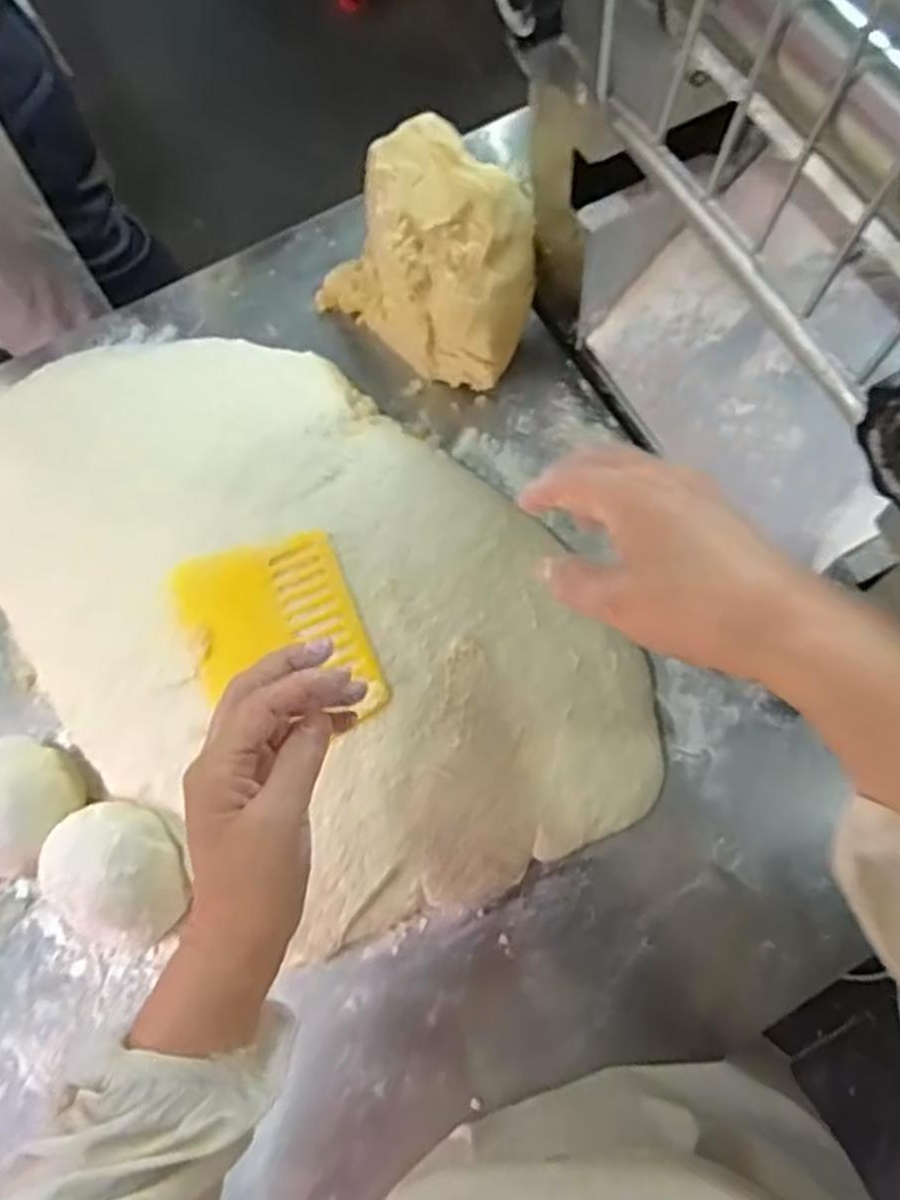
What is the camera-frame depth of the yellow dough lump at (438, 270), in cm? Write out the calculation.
Edge pixels: (492, 163), (416, 373)
True size across the view ≈ 19.0 cm
Size in pixels = √((492 - 416)² + (373 - 163)²) = 223 px
Focal length ≈ 770 px
Distance from the camera = focal length × true size / size in pixels = 770 × 19.0 / 223 = 65.6 cm
